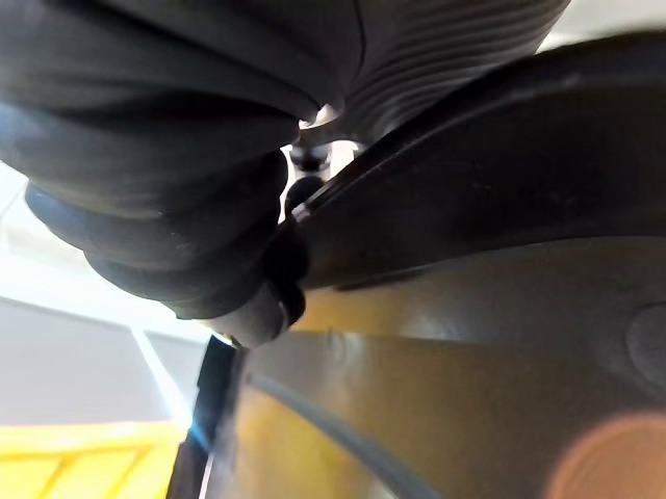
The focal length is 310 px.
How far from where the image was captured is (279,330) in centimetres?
9.8

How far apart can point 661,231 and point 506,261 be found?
3.8cm

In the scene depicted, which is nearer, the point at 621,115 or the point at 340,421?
the point at 621,115

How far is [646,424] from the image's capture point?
79 mm

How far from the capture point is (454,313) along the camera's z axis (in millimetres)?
116

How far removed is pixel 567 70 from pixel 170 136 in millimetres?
92

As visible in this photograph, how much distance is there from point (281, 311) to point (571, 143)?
0.093m

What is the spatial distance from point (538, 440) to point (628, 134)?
8.9 cm

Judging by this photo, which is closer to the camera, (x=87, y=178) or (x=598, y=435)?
(x=87, y=178)

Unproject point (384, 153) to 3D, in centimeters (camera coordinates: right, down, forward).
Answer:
(1.8, -3.4, 9.7)

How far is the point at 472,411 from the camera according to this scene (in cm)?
11.0

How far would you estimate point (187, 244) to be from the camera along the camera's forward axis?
0.062 metres

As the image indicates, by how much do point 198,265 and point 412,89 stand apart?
0.066 meters

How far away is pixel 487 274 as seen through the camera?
108mm

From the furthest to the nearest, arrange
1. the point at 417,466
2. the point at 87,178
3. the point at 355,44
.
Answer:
1. the point at 417,466
2. the point at 355,44
3. the point at 87,178

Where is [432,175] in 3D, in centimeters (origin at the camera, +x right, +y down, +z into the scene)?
(3.4, -2.8, 10.0)

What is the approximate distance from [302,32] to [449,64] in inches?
1.49

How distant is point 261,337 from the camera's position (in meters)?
0.096

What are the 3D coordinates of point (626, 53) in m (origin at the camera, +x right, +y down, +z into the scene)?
(0.069, -0.048, 0.069)

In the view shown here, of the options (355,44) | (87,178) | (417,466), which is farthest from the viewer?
(417,466)

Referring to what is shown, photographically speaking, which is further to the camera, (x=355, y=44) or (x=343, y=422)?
(x=343, y=422)

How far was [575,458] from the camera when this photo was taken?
0.088 m

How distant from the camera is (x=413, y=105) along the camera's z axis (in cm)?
8.4
